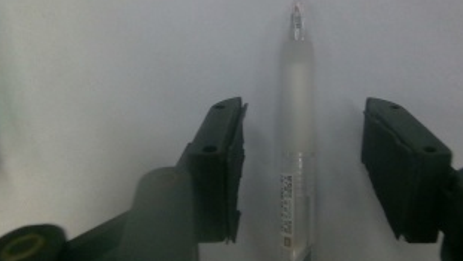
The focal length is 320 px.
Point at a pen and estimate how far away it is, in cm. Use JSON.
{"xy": [295, 178], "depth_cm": 10.7}
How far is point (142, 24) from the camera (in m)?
0.125
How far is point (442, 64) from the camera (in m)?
0.116
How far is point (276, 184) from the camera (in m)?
0.116
